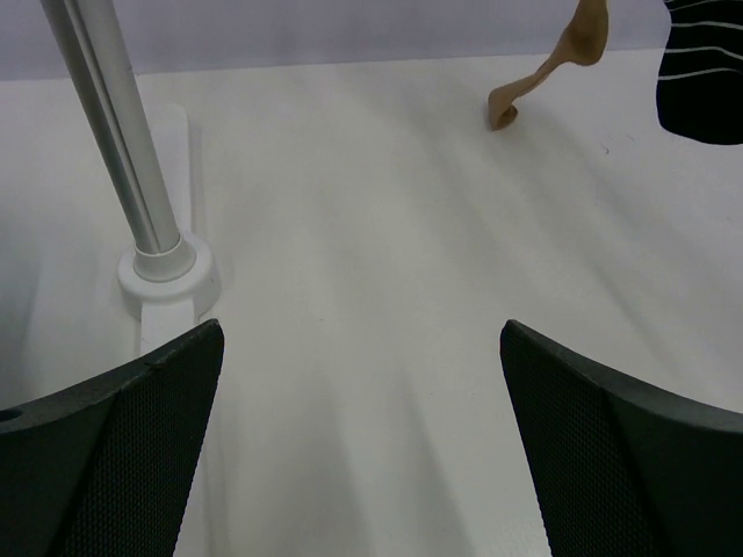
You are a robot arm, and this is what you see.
Still short of the striped sock after the jaws advance 200 millimeters straight ahead?
(a) No
(b) Yes
Answer: (a)
Is the gripper currently to the right of the striped sock, so that it must move left?
(a) No
(b) Yes
Answer: (a)
